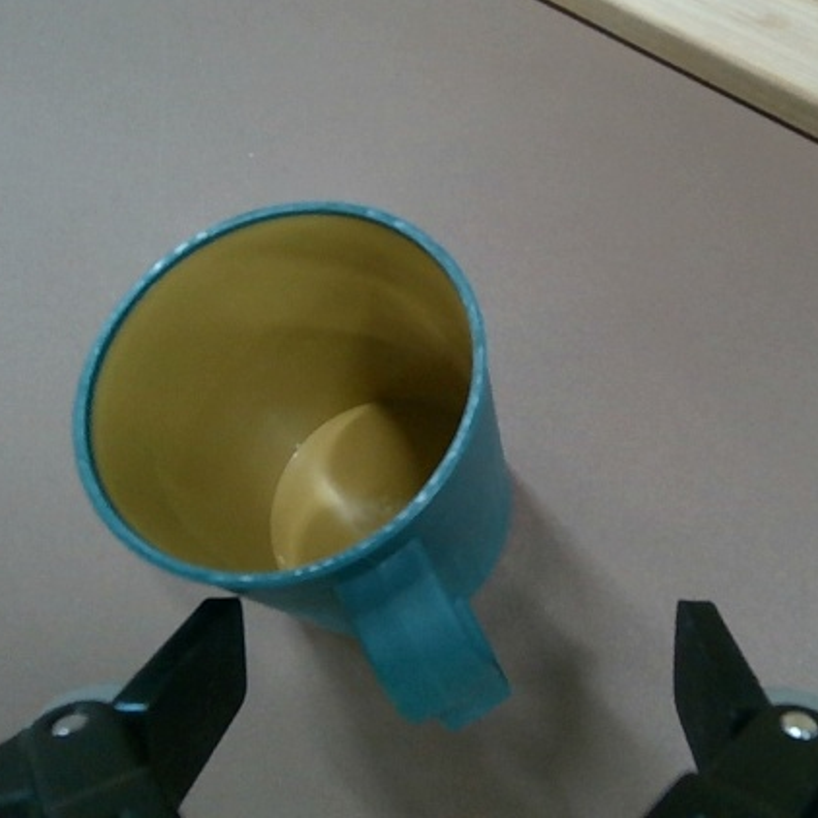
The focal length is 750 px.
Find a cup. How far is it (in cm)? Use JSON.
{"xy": [297, 411], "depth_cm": 22.9}
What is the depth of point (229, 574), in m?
0.13
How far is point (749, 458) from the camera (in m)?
0.23
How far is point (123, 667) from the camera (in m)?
0.22
